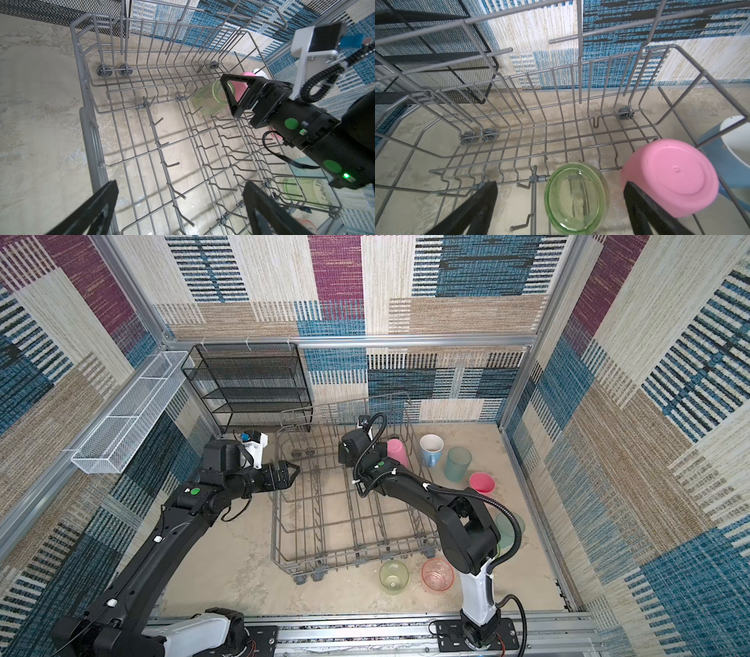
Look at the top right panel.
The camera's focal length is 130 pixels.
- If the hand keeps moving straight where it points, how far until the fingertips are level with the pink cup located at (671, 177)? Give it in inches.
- About 0.9 in
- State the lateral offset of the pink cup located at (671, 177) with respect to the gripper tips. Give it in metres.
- Right: 0.103 m
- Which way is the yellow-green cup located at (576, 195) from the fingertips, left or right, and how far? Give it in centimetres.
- Right: 1.7 cm
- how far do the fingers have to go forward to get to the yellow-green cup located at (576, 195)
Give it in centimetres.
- About 2.3 cm
